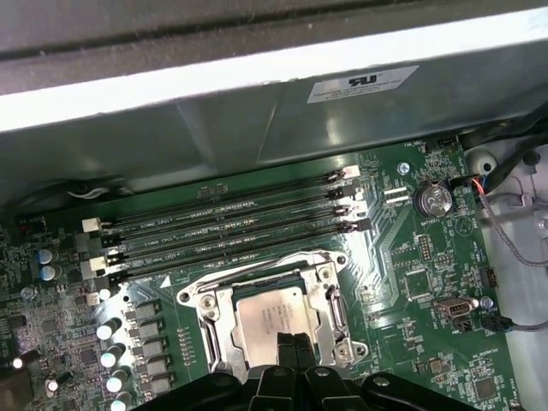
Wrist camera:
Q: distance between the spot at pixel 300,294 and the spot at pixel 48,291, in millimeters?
About 141 mm
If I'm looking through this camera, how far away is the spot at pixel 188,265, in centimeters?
About 19.2 cm
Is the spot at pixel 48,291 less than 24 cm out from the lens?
Yes
